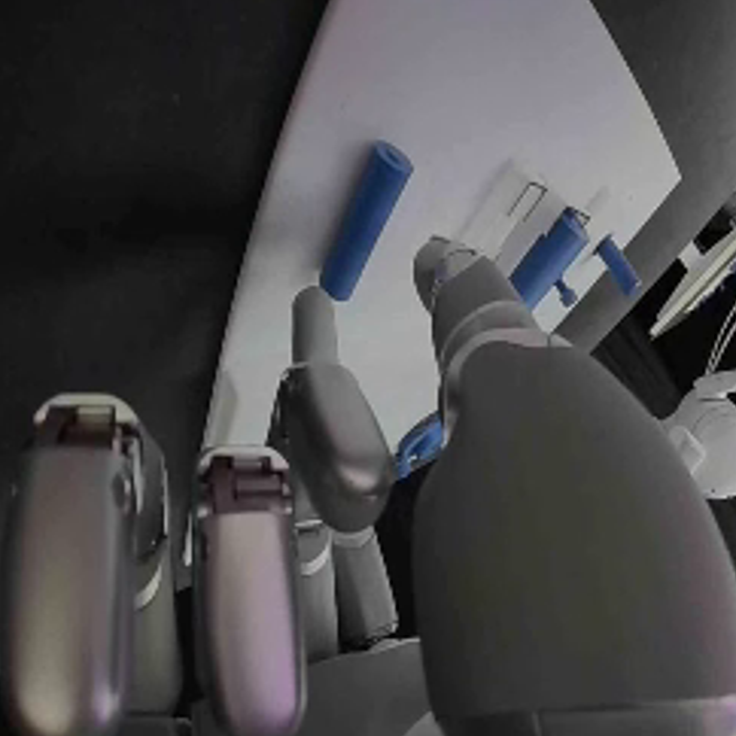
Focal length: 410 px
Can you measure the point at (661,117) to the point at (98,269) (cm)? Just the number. 32.9
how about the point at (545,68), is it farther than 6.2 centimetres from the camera yes
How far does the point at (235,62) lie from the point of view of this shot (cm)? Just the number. 9.4
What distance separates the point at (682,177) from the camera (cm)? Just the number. 33.2
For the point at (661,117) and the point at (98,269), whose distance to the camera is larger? point at (661,117)
